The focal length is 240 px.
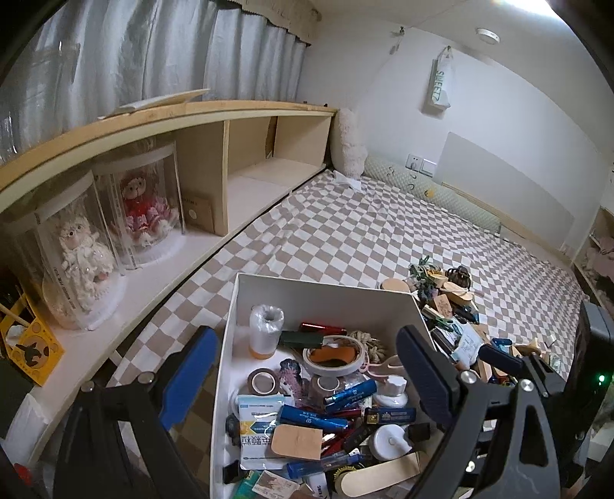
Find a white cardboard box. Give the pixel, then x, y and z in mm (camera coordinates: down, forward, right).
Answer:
(326, 286), at (30, 315, 29)

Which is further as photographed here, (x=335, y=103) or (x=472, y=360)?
(x=335, y=103)

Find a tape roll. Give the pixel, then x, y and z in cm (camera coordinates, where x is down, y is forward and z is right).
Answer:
(334, 355), at (13.0, 31.5, 4.2)

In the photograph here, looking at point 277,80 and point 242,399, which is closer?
point 242,399

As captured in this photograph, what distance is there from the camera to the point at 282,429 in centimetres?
21.9

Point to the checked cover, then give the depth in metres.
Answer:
[365, 230], 0.705 metres

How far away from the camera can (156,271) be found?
0.379 m

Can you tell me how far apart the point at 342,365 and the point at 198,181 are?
0.418 meters

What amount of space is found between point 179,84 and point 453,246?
1.062 m

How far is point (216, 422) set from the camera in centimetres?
16.2

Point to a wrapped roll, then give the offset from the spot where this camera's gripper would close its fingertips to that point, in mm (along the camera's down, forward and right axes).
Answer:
(266,330), offset (47, 149, -47)

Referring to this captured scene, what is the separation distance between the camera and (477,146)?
914mm

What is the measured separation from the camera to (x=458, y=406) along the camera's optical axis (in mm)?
58

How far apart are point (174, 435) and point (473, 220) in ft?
4.603

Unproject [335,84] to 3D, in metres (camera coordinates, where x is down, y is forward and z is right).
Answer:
(-0.990, 1.023, 0.172)

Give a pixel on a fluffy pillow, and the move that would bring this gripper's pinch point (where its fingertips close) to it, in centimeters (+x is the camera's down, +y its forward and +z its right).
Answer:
(347, 146), offset (-54.2, 79.1, 18.7)

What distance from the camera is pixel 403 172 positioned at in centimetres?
109.4

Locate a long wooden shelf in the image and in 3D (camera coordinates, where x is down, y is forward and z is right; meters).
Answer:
(238, 115), at (-0.270, 0.357, -0.121)

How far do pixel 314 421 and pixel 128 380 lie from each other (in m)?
0.260

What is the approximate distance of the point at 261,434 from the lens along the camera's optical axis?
214 millimetres

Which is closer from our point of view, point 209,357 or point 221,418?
point 209,357

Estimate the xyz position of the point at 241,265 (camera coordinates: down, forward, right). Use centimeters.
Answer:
(0.3, 47.1, -13.0)

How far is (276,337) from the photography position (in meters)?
0.296
